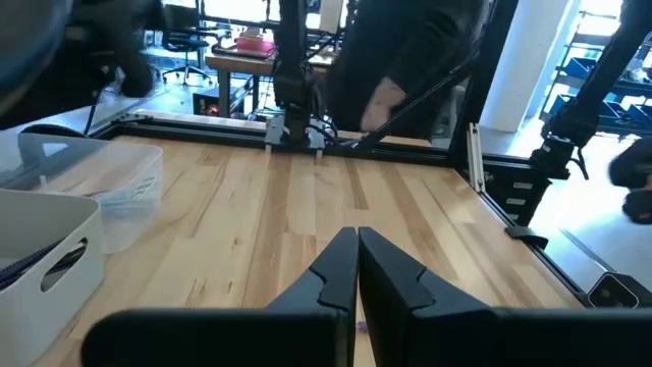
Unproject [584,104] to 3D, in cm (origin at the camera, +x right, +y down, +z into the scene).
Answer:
(52.5, -16.8, 66.9)

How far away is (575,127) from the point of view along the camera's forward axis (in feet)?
2.283

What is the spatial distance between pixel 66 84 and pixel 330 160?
0.489 meters

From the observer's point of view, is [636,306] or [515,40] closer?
[636,306]

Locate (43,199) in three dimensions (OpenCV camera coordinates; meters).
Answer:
(-0.273, 0.012, 0.313)

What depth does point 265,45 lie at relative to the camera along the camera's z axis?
2146 mm

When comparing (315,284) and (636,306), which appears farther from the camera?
(636,306)

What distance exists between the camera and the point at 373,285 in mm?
83

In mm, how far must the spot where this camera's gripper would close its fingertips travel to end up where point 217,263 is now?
307

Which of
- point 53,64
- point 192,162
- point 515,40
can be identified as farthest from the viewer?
point 515,40

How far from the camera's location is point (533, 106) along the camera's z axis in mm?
3782

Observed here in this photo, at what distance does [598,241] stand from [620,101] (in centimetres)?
239.1

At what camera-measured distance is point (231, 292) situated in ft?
1.119

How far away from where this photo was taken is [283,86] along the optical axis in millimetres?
644

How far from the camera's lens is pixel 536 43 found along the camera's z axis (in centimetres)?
341.8

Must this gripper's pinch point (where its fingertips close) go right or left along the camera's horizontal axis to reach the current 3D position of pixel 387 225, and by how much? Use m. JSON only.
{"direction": "right", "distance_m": 0.078}

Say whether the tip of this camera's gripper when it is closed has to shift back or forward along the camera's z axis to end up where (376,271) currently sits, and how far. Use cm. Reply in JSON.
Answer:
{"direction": "back", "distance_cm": 2.9}

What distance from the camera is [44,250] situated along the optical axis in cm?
29.6

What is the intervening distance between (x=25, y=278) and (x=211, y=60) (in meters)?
1.777

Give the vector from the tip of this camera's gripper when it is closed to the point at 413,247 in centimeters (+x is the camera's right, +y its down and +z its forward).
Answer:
(10.6, 6.4, 34.1)

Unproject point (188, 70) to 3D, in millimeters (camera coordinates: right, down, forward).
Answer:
(-1729, -1436, 4075)

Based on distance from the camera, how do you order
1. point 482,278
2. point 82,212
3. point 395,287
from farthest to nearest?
point 482,278
point 82,212
point 395,287

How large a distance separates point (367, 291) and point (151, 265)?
343mm

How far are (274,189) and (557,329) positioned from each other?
52.5 centimetres

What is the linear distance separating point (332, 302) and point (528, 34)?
4.231 meters

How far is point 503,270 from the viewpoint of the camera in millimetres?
429
